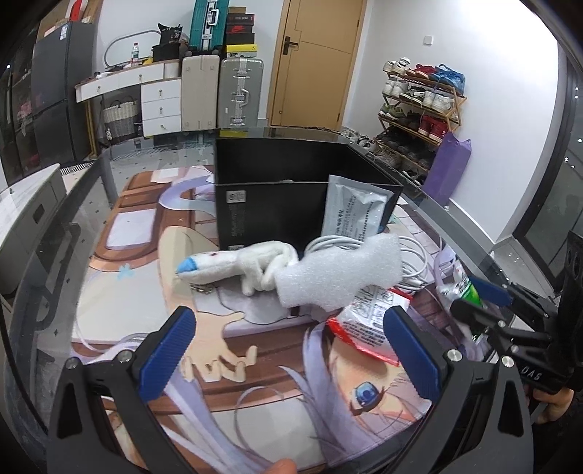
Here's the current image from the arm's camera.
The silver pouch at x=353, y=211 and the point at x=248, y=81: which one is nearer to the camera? The silver pouch at x=353, y=211.
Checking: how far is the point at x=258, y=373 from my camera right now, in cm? Somewhere near 12.6 cm.
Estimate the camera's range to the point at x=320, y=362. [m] Looks like 0.138 m.
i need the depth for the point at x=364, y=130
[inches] 84.9 in.
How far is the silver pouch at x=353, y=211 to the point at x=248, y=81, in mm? approx 1805 mm
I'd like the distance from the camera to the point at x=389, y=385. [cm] Its depth is about 12.6 cm.
